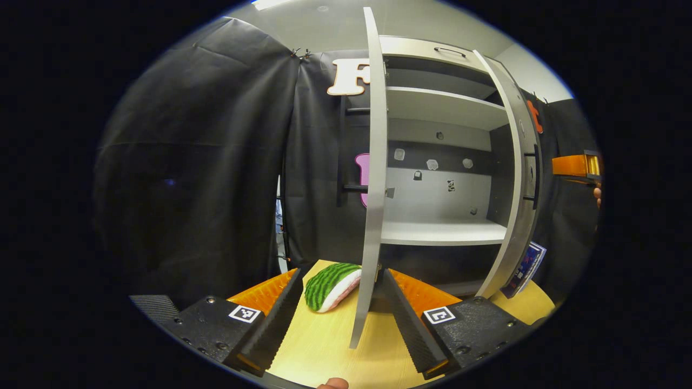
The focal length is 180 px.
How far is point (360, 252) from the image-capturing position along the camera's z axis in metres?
0.80

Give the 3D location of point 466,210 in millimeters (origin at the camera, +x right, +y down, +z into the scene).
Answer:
(487, 58, 572)

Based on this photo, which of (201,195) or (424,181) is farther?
(424,181)

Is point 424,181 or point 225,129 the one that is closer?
point 225,129

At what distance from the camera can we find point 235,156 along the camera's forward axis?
0.46 meters

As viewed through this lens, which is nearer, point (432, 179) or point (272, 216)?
point (432, 179)

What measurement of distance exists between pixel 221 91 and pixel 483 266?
1100 mm

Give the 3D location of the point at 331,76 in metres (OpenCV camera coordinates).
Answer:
(-0.069, -0.683, 0.662)

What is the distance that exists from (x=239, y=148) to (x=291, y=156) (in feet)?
0.92

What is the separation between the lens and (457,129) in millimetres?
536

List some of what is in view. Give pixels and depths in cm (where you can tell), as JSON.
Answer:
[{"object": "white cabinet", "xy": [443, 232], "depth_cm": 41.3}, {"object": "wooden tabletop", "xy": [324, 346]}]

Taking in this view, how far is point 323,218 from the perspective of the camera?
2.669 feet

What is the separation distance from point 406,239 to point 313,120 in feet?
2.26

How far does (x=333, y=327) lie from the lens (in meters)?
0.39

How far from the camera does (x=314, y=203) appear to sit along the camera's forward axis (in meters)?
0.80

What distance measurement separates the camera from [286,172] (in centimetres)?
72.3

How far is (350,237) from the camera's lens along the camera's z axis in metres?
0.79

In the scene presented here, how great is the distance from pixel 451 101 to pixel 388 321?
801 millimetres
